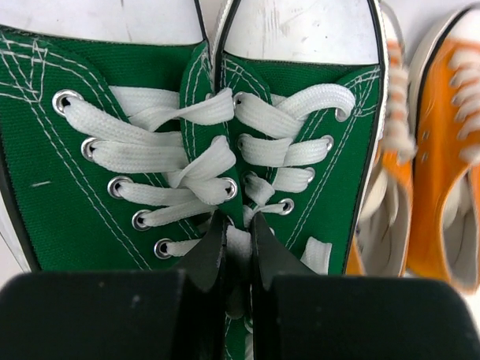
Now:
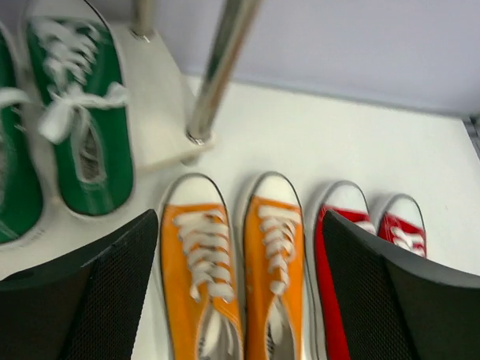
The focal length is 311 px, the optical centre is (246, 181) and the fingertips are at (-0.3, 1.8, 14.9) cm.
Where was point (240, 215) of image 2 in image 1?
[419, 66]
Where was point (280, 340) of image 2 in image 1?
[449, 226]
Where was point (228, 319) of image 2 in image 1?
[399, 184]
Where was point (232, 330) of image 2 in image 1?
[401, 198]
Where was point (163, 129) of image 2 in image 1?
out of view
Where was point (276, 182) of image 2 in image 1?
out of view
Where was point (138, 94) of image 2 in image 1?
out of view
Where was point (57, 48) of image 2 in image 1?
out of view
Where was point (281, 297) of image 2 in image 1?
[472, 170]
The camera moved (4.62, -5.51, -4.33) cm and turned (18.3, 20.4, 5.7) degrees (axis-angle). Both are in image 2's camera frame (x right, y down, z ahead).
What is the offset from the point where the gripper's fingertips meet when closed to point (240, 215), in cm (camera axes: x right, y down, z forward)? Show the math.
Same point in image 1: (419, 66)
Lens distortion: small
With the camera's turn undone = (419, 66) rotated by (-18.3, -20.4, -5.7) degrees = (282, 169)
Parallax in y = 169 - 215 = -46 px
Pixels from centre = 169 - 181 = -12 px
Depth = (focal length · move down - pixels from centre · move ahead) / parallax = (311 · (-5.51) - (-12) · (-4.33)) / (-46) = (-1713.61 - 51.96) / (-46) = -1765.57 / (-46) = 38.4 cm
Right of the camera = (x - centre x) · depth / focal length = (240 - 246) · 38.4 / 311 = -0.7 cm
Down from the camera = (y - centre y) · depth / focal length = (215 - 181) · 38.4 / 311 = 4.2 cm
From the fingertips = (right, down, depth) - fingertips = (-0.7, 4.2, 38.4) - (-0.3, 1.8, 14.9) = (-0.4, 2.4, 23.5) cm
Is that point where the fingertips would close? no
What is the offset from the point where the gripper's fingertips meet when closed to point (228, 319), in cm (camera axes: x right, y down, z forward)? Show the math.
Same point in image 1: (399, 184)
Lens distortion: small
With the camera's turn undone = (399, 184) rotated by (-18.3, -20.4, -5.7) degrees = (285, 273)
Parallax in x = 285 - 228 = 57 px
Pixels from centre = 285 - 246 = 39 px
Depth = (focal length · move right - pixels from centre · move ahead) / parallax = (311 · 4.62 - 39 · (-4.33)) / 57 = (1436.82 - (-168.87)) / 57 = 1605.69 / 57 = 28.2 cm
Right of the camera = (x - centre x) · depth / focal length = (228 - 246) · 28.2 / 311 = -1.6 cm
Down from the camera = (y - centre y) · depth / focal length = (319 - 181) · 28.2 / 311 = 12.5 cm
From the fingertips = (right, down, depth) - fingertips = (-1.6, 12.5, 28.2) - (-0.3, 1.8, 14.9) = (-1.3, 10.7, 13.3) cm
Is that point where the fingertips would close? no
